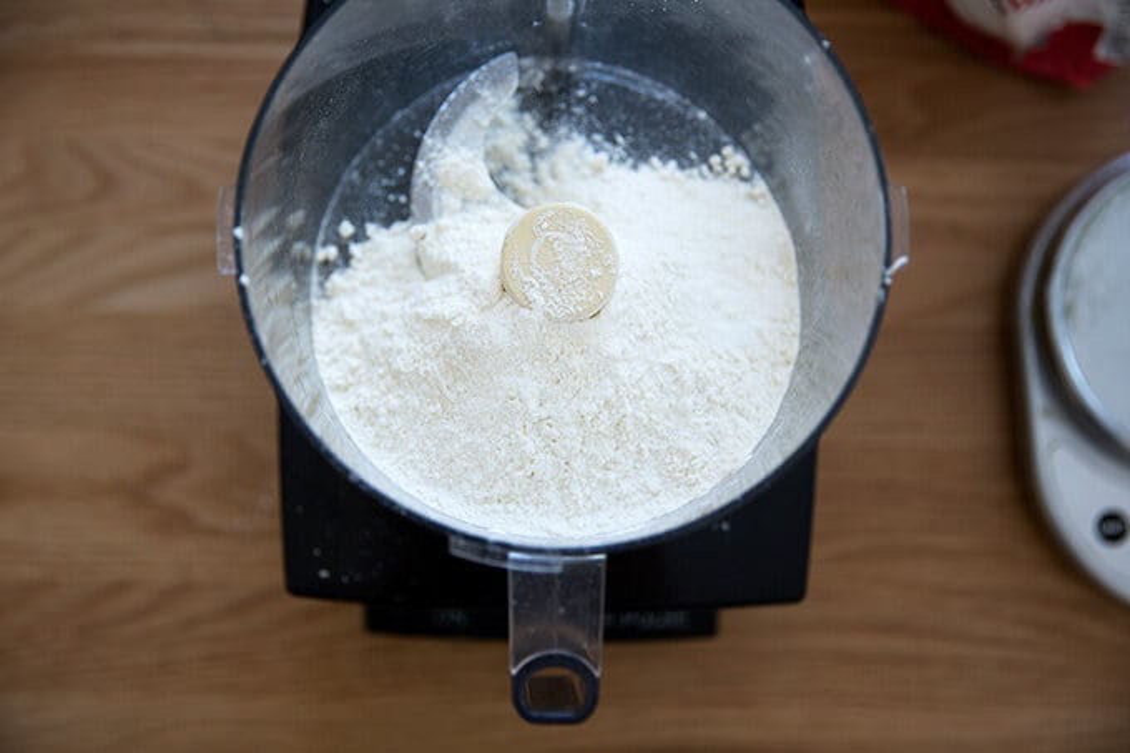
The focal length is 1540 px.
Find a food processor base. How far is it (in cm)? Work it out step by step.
Pixel: (474, 595)
Endpoints: (284, 546), (803, 570)
Span in the image = sqrt((803 - 284)^2 + (570 - 546)^2) = 520 px
Physical span: about 20.0 cm
Depth = focal length * physical span / span in the image = 1540 * 20.0 / 520 = 59.2 cm
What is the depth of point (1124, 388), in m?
0.649
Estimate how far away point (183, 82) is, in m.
0.657
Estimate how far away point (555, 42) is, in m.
0.611
